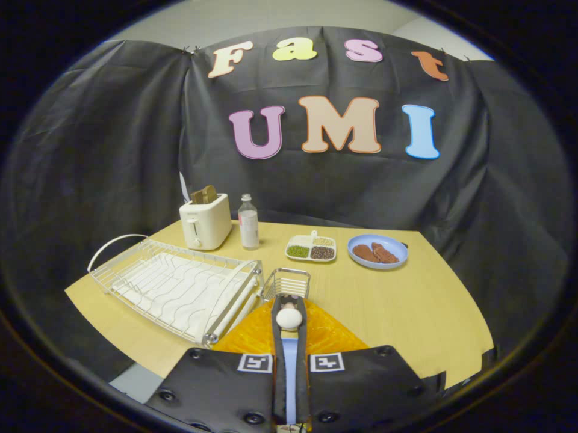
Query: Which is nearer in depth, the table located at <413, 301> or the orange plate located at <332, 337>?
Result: the orange plate
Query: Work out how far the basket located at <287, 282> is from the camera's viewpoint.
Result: 45cm
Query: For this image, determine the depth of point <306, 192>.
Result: 87cm
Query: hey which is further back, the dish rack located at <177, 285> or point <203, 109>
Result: point <203, 109>
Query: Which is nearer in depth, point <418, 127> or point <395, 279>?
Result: point <395, 279>
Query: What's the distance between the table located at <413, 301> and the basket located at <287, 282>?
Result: 32cm
